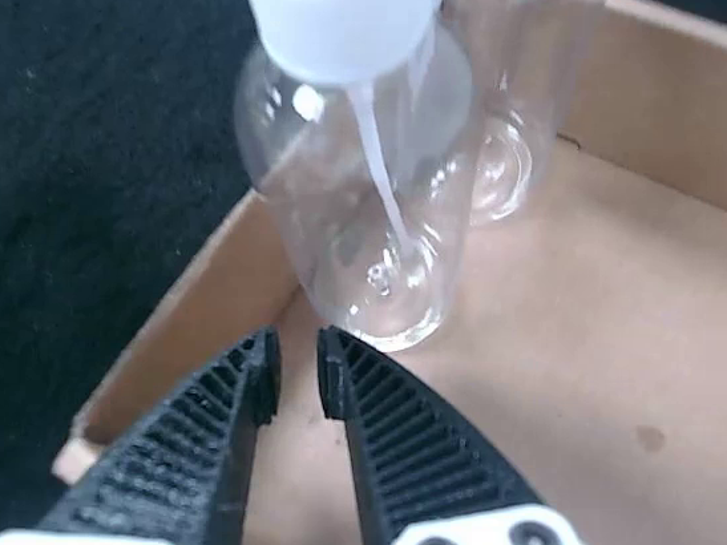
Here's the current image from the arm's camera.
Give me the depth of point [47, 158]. 205 mm
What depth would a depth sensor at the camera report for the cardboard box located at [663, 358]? 160 mm
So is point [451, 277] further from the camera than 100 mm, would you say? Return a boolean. true
